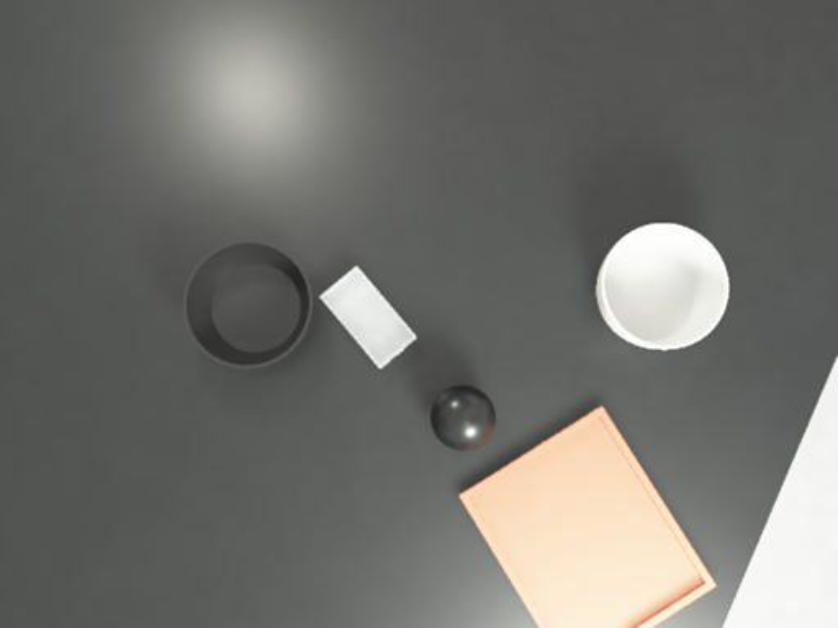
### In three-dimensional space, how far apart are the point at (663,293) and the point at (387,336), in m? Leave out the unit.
0.30

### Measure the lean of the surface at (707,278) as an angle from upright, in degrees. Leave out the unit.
9

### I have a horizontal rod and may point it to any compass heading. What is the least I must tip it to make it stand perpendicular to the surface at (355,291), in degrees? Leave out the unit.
90

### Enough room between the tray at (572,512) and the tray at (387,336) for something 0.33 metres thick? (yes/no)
no

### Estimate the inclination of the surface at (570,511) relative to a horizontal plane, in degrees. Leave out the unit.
0

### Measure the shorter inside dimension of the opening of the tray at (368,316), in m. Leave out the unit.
0.04

